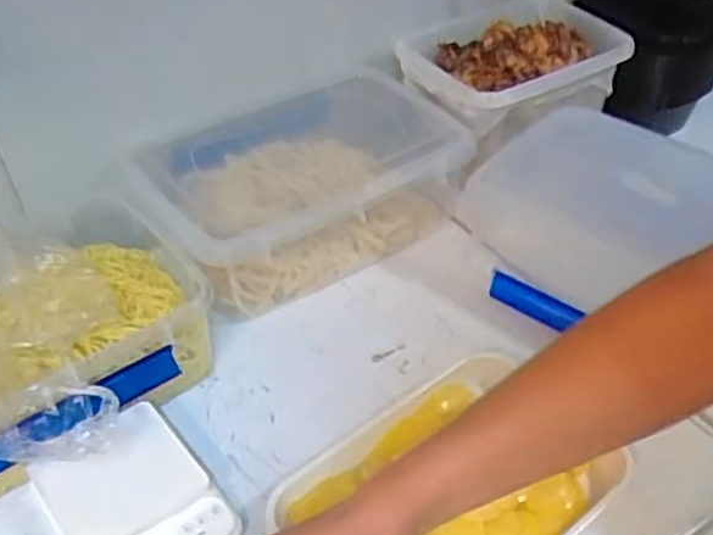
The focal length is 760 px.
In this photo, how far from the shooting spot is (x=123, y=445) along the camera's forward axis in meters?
0.703

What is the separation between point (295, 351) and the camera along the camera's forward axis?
0.832 meters

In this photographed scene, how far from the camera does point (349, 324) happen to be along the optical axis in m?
0.856

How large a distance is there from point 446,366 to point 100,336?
35.6 cm

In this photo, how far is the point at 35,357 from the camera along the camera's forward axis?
706 millimetres

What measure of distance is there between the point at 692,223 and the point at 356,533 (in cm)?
61.2

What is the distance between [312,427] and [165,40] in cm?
56.0

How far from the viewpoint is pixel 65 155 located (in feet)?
3.453

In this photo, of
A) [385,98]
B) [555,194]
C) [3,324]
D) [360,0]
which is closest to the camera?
[3,324]

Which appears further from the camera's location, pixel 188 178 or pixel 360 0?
pixel 360 0

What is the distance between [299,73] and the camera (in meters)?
1.185

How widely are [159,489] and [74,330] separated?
162mm

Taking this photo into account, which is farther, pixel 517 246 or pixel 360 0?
pixel 360 0

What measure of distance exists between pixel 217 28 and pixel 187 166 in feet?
0.750

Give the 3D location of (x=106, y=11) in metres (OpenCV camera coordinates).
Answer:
(-0.292, -0.295, 0.945)

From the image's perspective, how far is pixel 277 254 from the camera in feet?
2.728

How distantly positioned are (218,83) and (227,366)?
1.586ft

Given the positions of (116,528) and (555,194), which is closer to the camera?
(116,528)

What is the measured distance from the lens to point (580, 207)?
86.0 cm

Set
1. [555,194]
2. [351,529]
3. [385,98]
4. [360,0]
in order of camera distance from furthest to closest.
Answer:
[360,0] → [385,98] → [555,194] → [351,529]

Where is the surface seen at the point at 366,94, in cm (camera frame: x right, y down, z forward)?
(1.3, -21.6, 100.1)

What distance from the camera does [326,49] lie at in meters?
1.174

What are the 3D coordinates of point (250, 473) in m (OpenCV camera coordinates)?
(-0.101, 0.197, 0.705)
